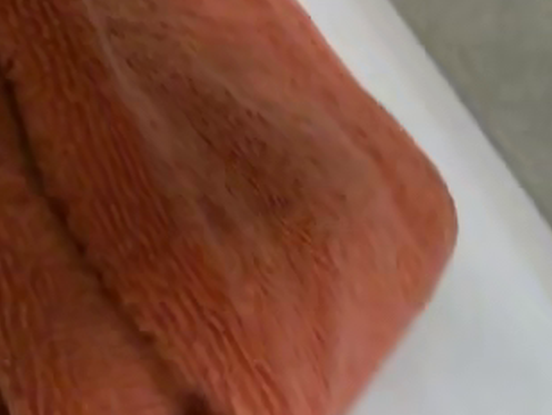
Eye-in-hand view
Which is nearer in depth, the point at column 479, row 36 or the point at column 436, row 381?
point at column 436, row 381
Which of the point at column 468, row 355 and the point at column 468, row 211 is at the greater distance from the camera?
point at column 468, row 211
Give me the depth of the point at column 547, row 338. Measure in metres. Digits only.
0.467
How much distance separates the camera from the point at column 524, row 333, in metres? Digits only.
0.439
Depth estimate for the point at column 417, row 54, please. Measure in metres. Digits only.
0.756
